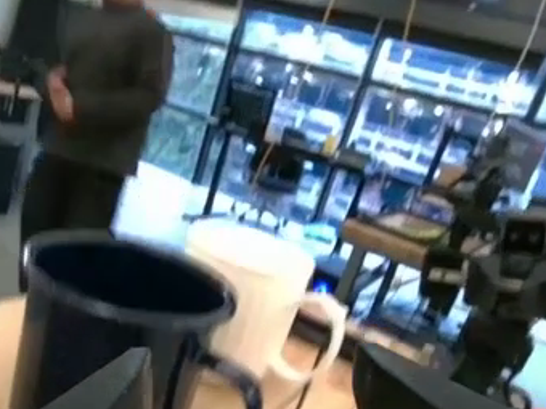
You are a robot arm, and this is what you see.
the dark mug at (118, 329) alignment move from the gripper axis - Left: 4.3 centimetres / down: 3.3 centimetres.
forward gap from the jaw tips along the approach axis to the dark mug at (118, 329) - 8.7 centimetres.
